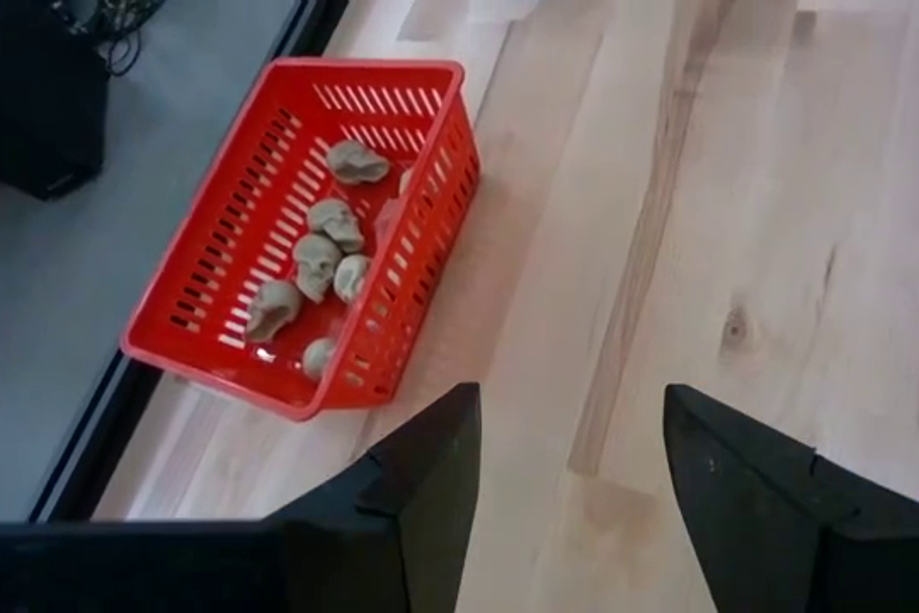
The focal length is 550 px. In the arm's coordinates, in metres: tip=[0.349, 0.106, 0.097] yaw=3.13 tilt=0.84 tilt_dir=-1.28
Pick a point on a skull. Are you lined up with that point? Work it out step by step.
Skull: pixel (317, 254)
Spot straight below the gripper: (644, 479)
Offset right in the image ≈ -0.140 m
Offset up in the image ≈ 0.106 m
Image right, in the arm's axes = (cos(yaw), sin(yaw)) = (cos(3.13), sin(3.13)) = (-1.000, 0.012)
Image up, in the arm's axes = (-sin(yaw), cos(yaw)) = (-0.012, -1.000)
Move = offset right × image right + offset up × image up = -0.140 × (-1.000, 0.012) + 0.106 × (-0.012, -1.000) = (0.139, -0.108) m
Goal = tip + move = (0.349, 0.106) + (0.139, -0.108) = (0.488, -0.002) m
Length of the move = √(0.139² + (-0.108)²) = 0.176 m
Lined up (within 0.02 m)? 0.176 ≥ 0.02, so no
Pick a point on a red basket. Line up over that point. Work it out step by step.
Red basket: pixel (385, 103)
Spot straight below the gripper: (644, 479)
Offset right in the image ≈ -0.098 m
Offset up in the image ≈ 0.168 m
Image right, in the arm's axes = (cos(yaw), sin(yaw)) = (cos(3.13), sin(3.13)) = (-1.000, 0.012)
Image up, in the arm's axes = (-sin(yaw), cos(yaw)) = (-0.012, -1.000)
Move = offset right × image right + offset up × image up = -0.098 × (-1.000, 0.012) + 0.168 × (-0.012, -1.000) = (0.096, -0.169) m
Goal = tip + move = (0.349, 0.106) + (0.096, -0.169) = (0.445, -0.063) m
Length of the move = √(0.096² + (-0.169)²) = 0.194 m
Lined up before the move (within 0.02 m)? 0.194 ≥ 0.02, so no
